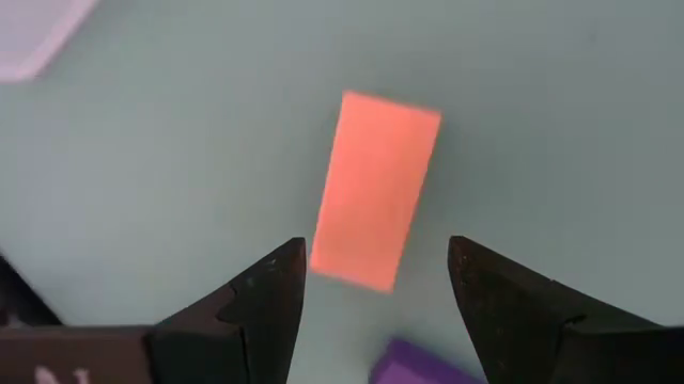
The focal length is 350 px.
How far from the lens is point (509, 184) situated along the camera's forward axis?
4.41 inches

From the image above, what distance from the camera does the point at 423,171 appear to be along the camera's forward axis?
99 mm

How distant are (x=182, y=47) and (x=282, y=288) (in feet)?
0.302

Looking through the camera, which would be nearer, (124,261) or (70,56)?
(70,56)

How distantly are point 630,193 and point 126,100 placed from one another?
17.4cm

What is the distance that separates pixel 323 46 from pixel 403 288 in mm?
89

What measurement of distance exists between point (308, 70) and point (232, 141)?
37mm

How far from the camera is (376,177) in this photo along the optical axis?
102 mm

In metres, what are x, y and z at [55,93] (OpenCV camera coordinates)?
(-0.111, -0.039, 0.131)

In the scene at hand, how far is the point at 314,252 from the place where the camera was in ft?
0.374

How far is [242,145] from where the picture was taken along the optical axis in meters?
0.124

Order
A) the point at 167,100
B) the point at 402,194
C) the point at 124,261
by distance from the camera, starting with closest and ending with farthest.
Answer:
1. the point at 402,194
2. the point at 167,100
3. the point at 124,261

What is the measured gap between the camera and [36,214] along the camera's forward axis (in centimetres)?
14.8

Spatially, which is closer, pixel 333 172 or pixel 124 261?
pixel 333 172

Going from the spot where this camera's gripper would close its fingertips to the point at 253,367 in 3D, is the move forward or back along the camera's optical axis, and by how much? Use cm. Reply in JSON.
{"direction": "back", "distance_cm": 4.6}

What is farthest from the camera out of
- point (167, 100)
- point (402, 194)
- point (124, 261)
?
point (124, 261)

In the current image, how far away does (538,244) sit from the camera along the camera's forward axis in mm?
116

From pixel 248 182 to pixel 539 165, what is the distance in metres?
0.099

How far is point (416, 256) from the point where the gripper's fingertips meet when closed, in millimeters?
21

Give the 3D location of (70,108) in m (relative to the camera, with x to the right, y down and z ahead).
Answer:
(-0.106, -0.033, 0.131)

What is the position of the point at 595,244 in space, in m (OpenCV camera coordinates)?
(0.083, 0.016, 0.113)

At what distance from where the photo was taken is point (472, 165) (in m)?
0.112

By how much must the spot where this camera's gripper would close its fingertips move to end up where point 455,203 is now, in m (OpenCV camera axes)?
(0.027, -0.016, 0.007)

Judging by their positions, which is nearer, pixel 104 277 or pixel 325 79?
pixel 325 79

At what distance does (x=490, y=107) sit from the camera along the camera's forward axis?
0.107 m

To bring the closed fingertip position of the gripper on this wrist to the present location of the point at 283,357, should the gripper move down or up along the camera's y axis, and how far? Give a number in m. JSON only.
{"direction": "down", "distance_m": 0.020}

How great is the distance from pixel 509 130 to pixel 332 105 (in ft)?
0.186
